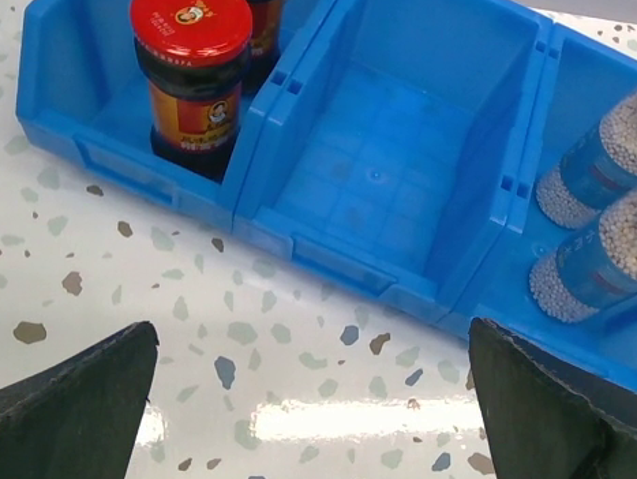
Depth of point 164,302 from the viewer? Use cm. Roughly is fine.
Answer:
36 cm
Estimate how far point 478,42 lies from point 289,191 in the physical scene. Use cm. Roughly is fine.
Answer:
20 cm
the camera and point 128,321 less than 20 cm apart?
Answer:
No
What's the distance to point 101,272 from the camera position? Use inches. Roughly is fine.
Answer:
14 in
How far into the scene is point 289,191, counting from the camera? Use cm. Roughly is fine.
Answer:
42 cm
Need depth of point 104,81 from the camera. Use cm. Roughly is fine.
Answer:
40 cm
